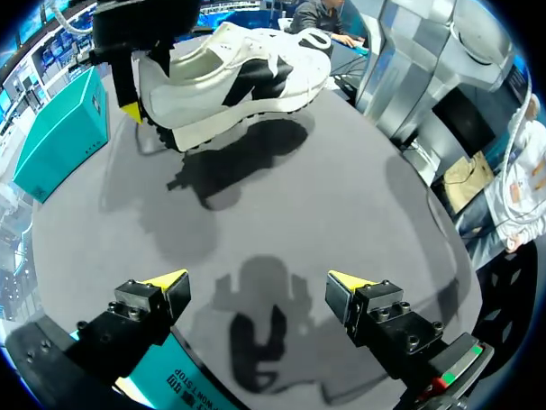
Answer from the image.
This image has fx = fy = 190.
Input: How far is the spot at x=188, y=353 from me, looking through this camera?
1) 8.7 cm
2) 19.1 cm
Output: 2
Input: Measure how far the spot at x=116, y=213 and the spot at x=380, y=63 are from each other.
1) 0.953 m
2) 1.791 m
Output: 1
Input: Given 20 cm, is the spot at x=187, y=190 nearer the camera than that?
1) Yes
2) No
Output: 2
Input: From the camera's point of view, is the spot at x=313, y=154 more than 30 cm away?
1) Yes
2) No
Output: 1
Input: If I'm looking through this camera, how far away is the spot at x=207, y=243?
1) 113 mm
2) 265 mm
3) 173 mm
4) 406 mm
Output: 2
